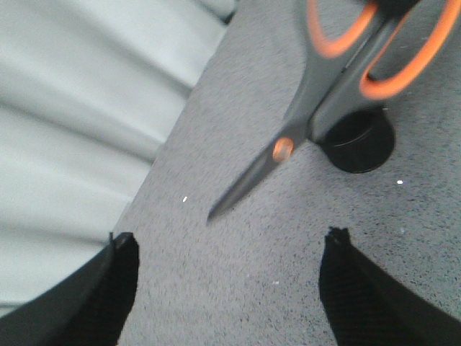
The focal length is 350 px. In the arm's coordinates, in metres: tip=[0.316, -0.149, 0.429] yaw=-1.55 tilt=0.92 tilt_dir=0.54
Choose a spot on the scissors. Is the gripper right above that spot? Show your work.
Scissors: at (338, 91)
Spot straight below the gripper: (390, 298)
Offset right in the image: about 0.028 m (as if seen from straight overhead; perspective puts the point's pixel left of the landing spot)
Offset up in the image: about 0.088 m
Image right, in the arm's axes = (cos(yaw), sin(yaw)) = (cos(-1.55), sin(-1.55)) = (0.021, -1.000)
Image up, in the arm's axes = (-sin(yaw), cos(yaw)) = (1.000, 0.021)
Move = offset right * image right + offset up * image up = 0.028 * (0.021, -1.000) + 0.088 * (1.000, 0.021) = (0.089, -0.026) m
Target = tip + move = (0.316, -0.149) + (0.089, -0.026) = (0.405, -0.175) m
Distance to move = sqrt(0.089^2 + (-0.026)^2) = 0.093 m
Lined up (within 0.02 m)? 0.093 >= 0.02, so no
